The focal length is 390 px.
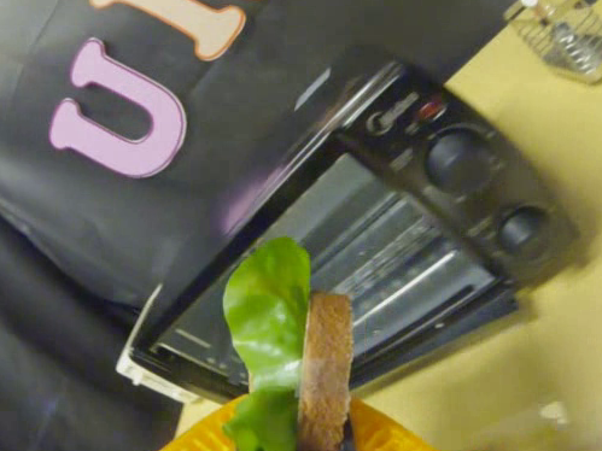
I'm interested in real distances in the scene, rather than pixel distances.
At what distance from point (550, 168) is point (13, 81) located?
1.050m

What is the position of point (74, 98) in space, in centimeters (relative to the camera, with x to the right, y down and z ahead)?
(-49.5, -32.8, 72.5)

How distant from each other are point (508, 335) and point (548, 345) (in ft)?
0.134

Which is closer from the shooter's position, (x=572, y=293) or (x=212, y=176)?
(x=572, y=293)

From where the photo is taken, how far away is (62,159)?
825 mm

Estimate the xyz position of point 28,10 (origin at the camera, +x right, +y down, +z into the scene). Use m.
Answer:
(-0.593, -0.556, 0.578)

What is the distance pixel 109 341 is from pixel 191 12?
3.053ft

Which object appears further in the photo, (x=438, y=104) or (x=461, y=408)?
(x=461, y=408)

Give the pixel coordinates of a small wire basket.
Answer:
(566, 34)

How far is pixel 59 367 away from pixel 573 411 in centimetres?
108.3

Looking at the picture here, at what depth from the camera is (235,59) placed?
663 millimetres

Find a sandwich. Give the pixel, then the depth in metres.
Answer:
(322, 385), 0.107 metres

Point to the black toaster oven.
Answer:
[384, 239]

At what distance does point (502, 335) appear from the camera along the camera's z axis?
0.277 meters

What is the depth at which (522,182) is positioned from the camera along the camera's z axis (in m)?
0.202

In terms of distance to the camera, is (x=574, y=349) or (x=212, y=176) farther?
(x=212, y=176)

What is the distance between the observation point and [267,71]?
2.216ft

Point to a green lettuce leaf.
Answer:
[267,324]

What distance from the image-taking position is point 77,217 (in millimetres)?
919

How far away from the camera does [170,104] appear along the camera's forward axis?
729 mm

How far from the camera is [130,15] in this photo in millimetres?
602
